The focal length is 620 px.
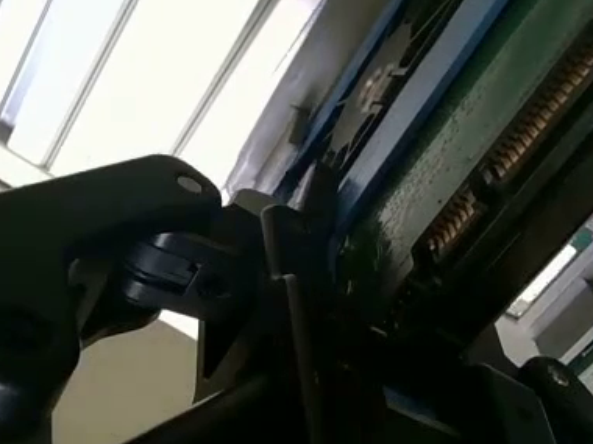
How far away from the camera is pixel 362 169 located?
14.4cm

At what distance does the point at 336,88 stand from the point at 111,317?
127 mm

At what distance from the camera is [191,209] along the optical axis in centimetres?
10.8

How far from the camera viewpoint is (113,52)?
0.752 ft

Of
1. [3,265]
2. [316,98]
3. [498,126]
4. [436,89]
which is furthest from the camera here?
[316,98]

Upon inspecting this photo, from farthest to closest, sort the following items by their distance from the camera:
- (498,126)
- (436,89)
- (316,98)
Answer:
1. (316,98)
2. (436,89)
3. (498,126)

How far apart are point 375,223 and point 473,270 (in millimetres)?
29

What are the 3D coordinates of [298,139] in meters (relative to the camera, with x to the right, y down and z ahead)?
(0.001, -0.029, 0.220)

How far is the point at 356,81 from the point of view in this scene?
0.622 ft

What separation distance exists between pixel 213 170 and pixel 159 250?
0.462 feet

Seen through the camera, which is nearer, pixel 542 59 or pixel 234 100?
pixel 542 59

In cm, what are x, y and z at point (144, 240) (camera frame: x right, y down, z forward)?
(-2.5, 0.3, 10.5)

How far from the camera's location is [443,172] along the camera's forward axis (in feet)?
0.370

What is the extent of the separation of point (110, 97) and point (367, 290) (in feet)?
0.514

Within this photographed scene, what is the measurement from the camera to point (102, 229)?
0.091 meters

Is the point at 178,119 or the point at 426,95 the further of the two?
the point at 178,119

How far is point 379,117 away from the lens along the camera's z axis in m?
0.153

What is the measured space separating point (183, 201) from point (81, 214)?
19 millimetres

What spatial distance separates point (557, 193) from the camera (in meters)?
0.097

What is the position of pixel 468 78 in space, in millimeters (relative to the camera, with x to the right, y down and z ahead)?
(34, -28, 120)

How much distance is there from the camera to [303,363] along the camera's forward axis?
0.280ft

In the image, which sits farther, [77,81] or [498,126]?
[77,81]

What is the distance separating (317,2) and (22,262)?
160 millimetres
